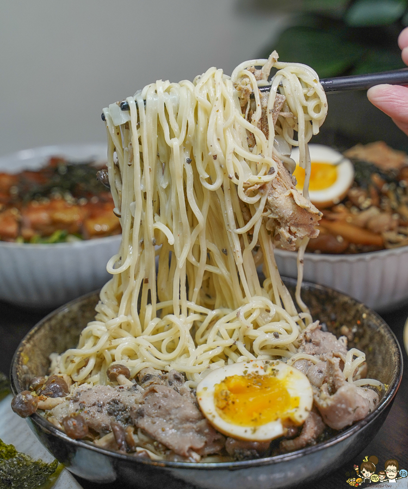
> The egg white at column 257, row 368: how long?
~5.1 centimeters
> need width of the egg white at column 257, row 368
~3.7 centimeters
